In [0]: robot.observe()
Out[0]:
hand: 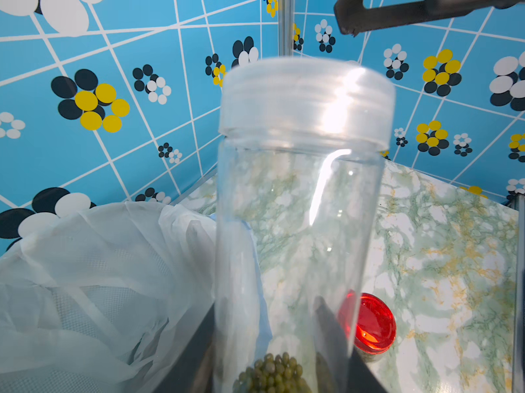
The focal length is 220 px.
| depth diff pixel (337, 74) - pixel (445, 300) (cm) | -38 |
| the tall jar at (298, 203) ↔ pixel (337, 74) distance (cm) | 3 |
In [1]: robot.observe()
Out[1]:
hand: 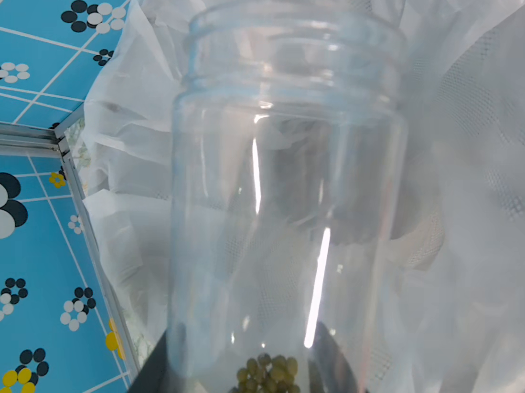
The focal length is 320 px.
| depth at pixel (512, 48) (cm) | 14 |
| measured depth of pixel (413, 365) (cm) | 14 |
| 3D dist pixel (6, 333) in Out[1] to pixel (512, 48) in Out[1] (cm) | 59 |
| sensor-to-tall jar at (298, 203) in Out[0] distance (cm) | 5 |
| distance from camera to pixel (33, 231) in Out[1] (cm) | 51 |
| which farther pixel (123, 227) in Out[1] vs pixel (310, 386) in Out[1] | pixel (123, 227) in Out[1] |
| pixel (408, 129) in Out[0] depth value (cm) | 64 |
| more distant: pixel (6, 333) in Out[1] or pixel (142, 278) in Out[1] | pixel (6, 333) in Out[1] |
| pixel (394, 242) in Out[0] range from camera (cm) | 50 |
